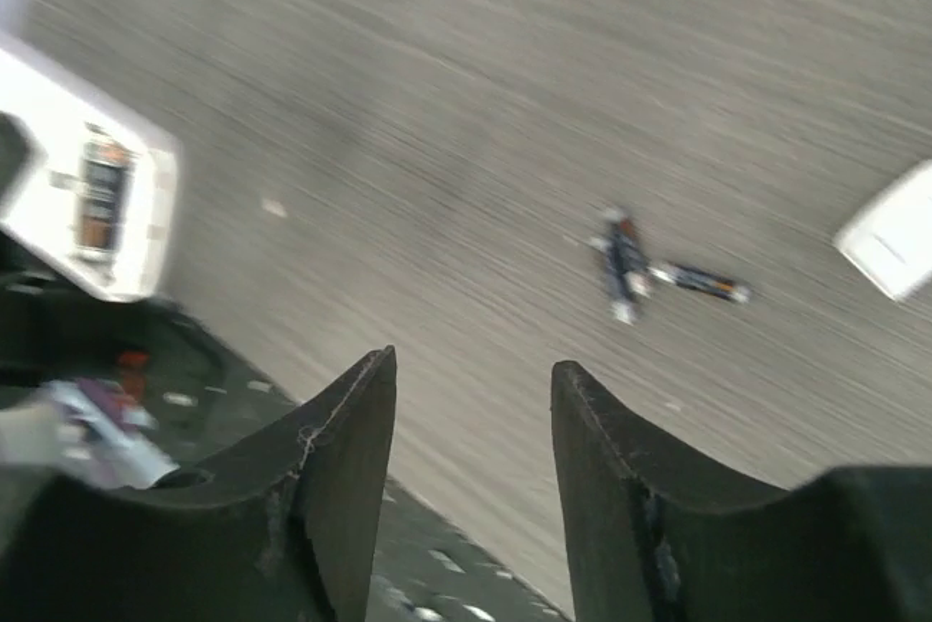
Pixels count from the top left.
**Identify whether the small white cover @ (916, 227) is left or right of the gripper in the image.**
right

